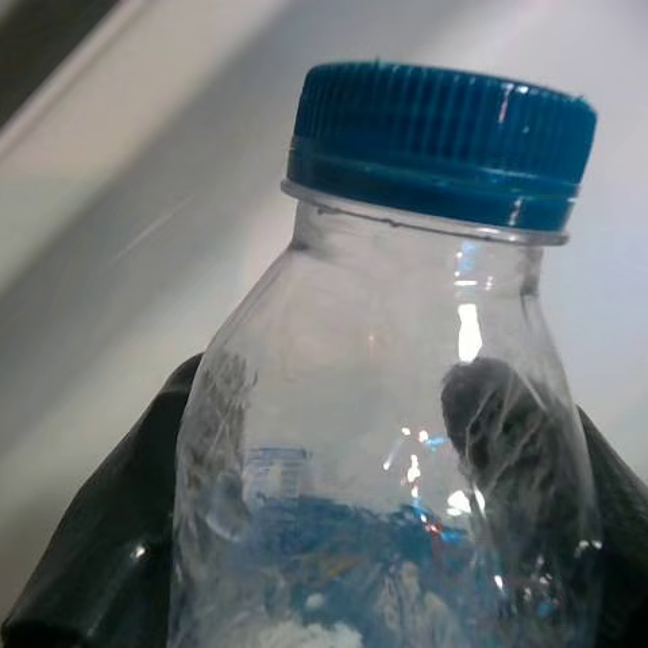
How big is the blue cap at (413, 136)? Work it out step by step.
True size ≈ 3.3 cm
Edge pixels: (297, 116), (583, 167)
Size in the image = √((583 − 297)² + (167 − 116)²) = 291 px
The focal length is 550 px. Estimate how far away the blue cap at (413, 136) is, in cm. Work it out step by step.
Depth = focal length × true size ÷ size in the image = 550 × 3.3 ÷ 291 = 6.2 cm
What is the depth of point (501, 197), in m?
0.061
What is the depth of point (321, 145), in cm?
6.1
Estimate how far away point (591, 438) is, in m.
0.075
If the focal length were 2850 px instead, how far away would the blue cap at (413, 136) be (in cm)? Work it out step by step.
Depth = focal length × true size ÷ size in the image = 2850 × 3.3 ÷ 291 = 32.3 cm
